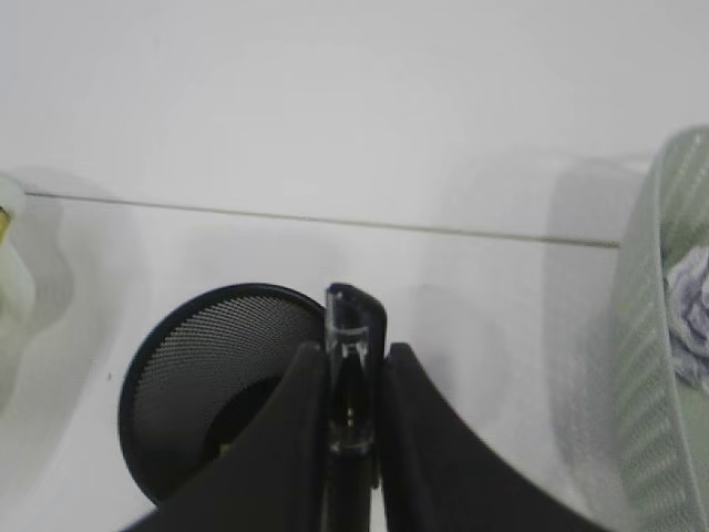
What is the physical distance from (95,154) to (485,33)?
1.027 feet

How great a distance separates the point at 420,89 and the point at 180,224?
203mm

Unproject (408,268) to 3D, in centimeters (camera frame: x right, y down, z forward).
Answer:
(3.1, 1.4, 33.2)

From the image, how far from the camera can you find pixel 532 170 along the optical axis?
0.367m

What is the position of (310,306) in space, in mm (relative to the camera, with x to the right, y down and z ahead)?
(-17, 23, 205)

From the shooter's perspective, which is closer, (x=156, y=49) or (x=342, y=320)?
(x=342, y=320)

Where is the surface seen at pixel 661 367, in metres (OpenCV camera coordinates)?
(0.112, 0.045, 0.201)

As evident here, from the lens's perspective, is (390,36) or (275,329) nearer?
(275,329)

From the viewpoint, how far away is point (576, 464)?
0.877 feet

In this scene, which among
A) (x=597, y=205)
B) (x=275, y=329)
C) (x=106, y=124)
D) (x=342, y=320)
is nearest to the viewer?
(x=342, y=320)

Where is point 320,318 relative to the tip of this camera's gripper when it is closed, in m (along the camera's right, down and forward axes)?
(-0.013, 0.002, 0.085)

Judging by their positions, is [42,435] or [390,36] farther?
[390,36]

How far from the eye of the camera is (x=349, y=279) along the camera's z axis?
33.1 cm

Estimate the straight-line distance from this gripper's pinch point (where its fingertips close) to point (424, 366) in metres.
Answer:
0.187

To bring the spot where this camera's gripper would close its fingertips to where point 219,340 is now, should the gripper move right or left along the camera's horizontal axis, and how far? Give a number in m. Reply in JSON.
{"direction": "left", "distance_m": 0.055}

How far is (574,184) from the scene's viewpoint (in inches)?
14.10

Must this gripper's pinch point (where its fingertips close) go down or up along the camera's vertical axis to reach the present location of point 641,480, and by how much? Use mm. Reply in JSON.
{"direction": "down", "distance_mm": 69}

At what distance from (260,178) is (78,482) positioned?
204 mm

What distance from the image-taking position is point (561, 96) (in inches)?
15.81

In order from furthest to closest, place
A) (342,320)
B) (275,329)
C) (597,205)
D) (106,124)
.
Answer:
1. (106,124)
2. (597,205)
3. (275,329)
4. (342,320)

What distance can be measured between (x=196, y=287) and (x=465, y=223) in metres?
0.171

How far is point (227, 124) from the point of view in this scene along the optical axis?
1.312 ft

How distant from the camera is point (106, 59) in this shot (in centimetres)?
44.3

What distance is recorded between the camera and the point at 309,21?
1.510ft

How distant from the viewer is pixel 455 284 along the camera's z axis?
32.5cm

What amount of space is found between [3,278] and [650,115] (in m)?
0.419

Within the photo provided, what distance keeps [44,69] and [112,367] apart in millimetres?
275
